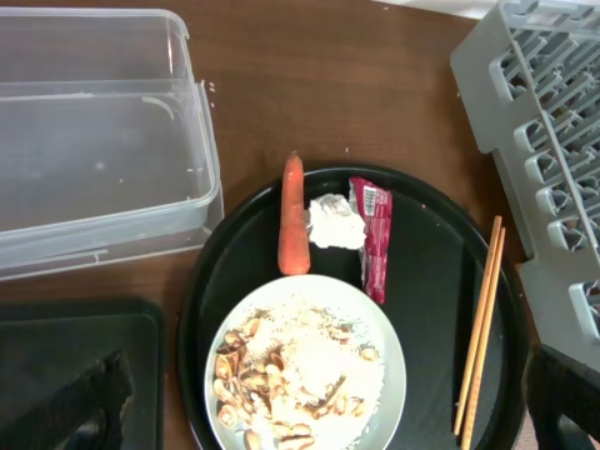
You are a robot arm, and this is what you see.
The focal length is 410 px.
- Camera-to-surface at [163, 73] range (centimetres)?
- Around 43.3 cm.
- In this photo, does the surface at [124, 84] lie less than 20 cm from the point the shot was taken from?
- No.
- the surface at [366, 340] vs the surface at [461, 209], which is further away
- The surface at [461, 209].
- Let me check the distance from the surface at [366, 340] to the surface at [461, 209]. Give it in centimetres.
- Around 19.2 cm.
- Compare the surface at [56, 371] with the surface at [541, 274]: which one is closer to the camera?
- The surface at [56, 371].
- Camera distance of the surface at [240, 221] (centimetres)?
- Around 41.0 cm.
